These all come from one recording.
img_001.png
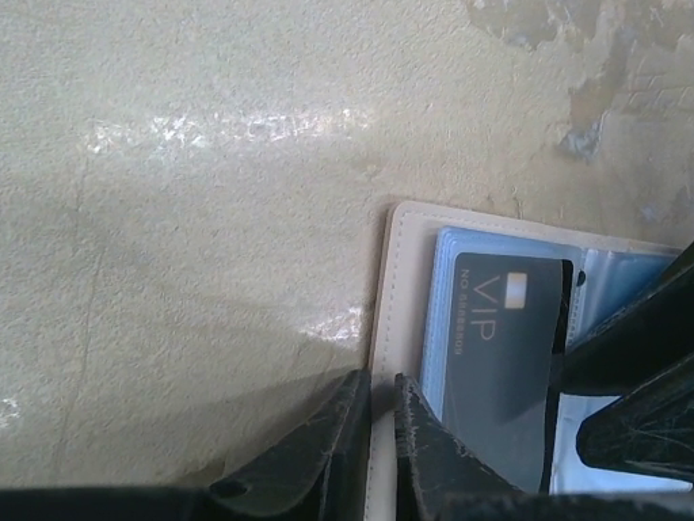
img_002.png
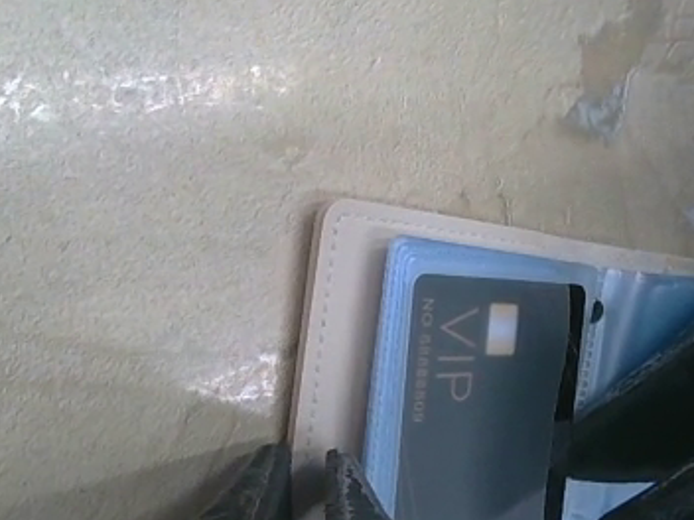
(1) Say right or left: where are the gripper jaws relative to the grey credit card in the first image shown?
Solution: left
